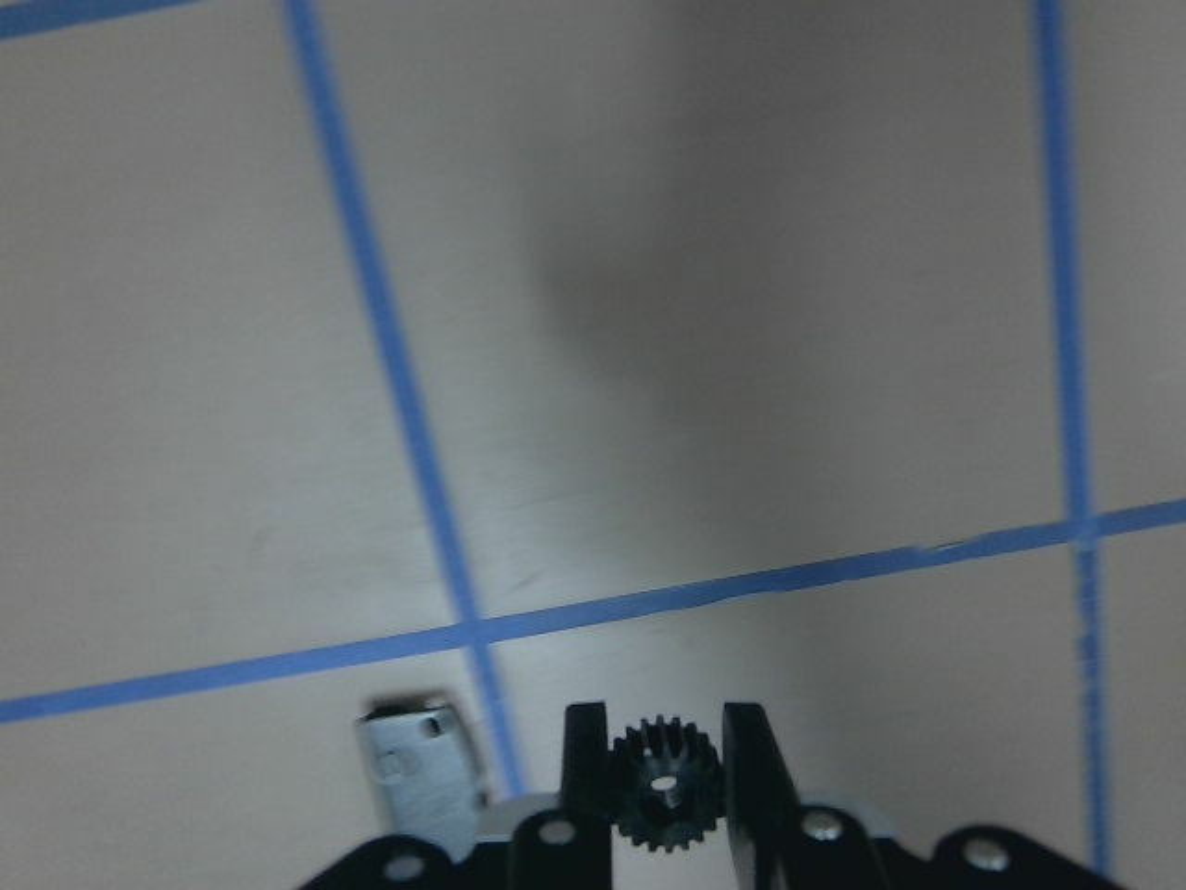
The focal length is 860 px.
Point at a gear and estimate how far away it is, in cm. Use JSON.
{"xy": [686, 811], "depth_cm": 15.6}
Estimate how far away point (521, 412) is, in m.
0.314
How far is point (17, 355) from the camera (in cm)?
30.2
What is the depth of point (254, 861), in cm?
36.0
